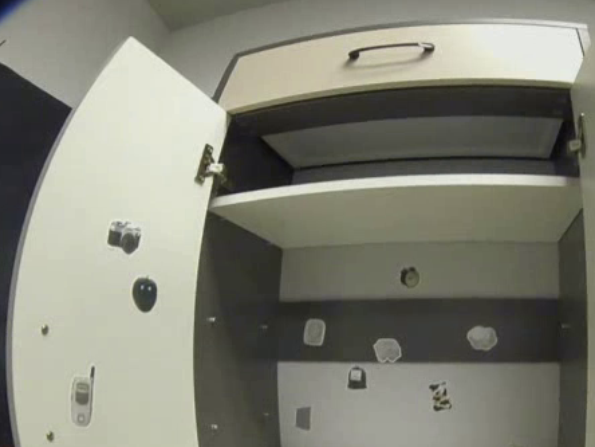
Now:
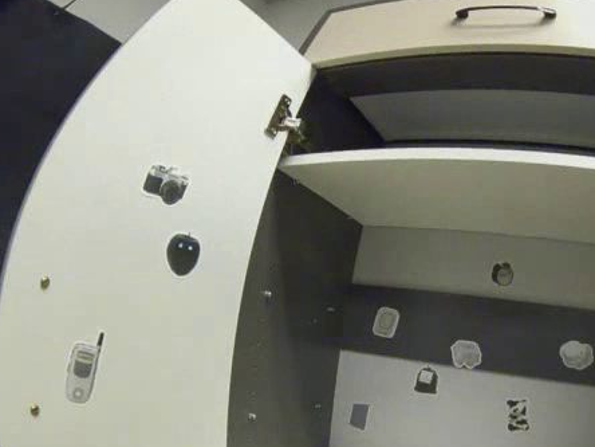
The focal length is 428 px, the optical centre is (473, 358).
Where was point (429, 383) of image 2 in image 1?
[359, 380]
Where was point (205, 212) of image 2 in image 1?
[157, 257]
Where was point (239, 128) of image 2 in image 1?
[174, 179]
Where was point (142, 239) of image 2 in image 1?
[112, 285]
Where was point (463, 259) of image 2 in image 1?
[373, 268]
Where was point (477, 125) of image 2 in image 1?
[372, 148]
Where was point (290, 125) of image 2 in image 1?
[214, 170]
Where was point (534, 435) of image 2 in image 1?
[457, 412]
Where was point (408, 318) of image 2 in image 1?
[333, 326]
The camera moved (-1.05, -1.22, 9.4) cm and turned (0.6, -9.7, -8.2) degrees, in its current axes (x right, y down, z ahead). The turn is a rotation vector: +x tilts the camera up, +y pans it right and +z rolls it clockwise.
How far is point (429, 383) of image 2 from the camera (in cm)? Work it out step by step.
Match in image 1: (359, 380)
Lens distortion: small
With the camera's turn undone = (359, 380) rotated by (-0.6, 9.7, 8.2) degrees = (431, 373)
Parallax in y = 373 - 383 = -10 px
Pixels from centre = 373 - 358 = 15 px
Depth = (focal length · move down - pixels from centre · move ahead) / parallax = (428 · (-1.22) - 15 · 9.4) / (-10) = (-522.16 - 141) / (-10) = -663.16 / (-10) = 66.3 cm
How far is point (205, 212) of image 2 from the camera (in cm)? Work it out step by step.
Match in image 1: (157, 257)
Lens distortion: too large to triangulate
Depth ≈ 30.8 cm
